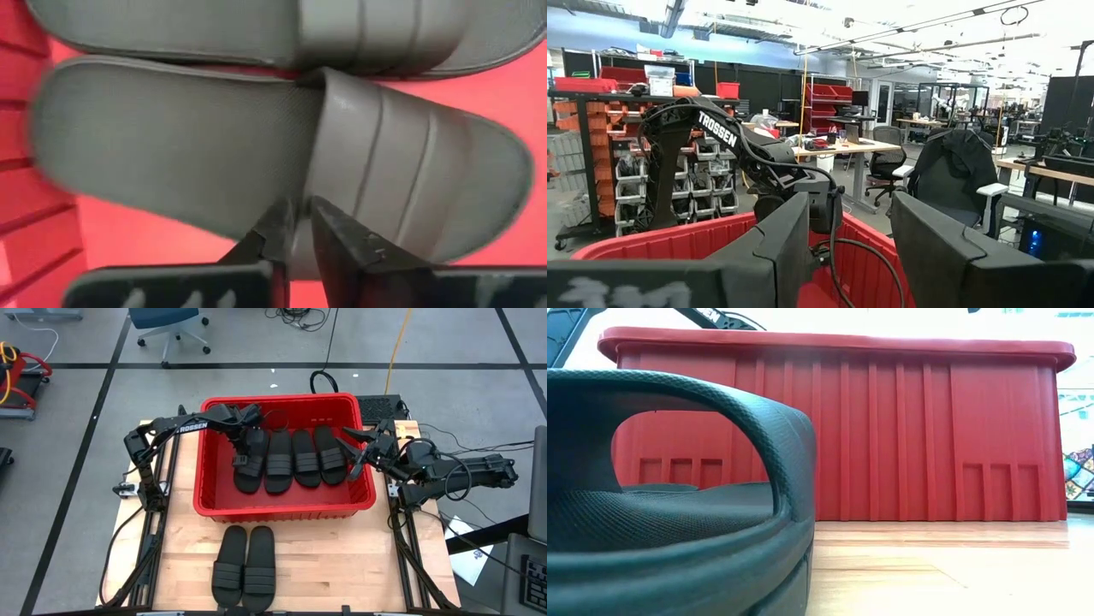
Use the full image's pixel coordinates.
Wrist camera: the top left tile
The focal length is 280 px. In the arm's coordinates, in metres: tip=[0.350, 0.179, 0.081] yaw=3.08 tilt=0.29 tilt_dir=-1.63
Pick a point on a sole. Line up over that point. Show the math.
Sole: at (301, 224)
Where the gripper would land: (294, 185)
Gap right in the image ≈ 0.001 m
Gap up in the image ≈ -0.010 m
Image right, in the arm's axes = (cos(yaw), sin(yaw)) = (cos(3.08), sin(3.08)) = (-0.998, 0.062)
Image up, in the arm's axes = (-sin(yaw), cos(yaw)) = (-0.062, -0.998)
Move = gap right × image right + gap up × image up = 0.001 × (-0.998, 0.062) + (-0.010) × (-0.062, -0.998) = (0.000, 0.010) m
New position = tip + move = (0.350, 0.179) + (0.000, 0.010) = (0.350, 0.189) m
Distance to move = √(0.000² + 0.010²) = 0.010 m
Lined up to begin with (within 0.02 m)? 0.010 < 0.02, so yes
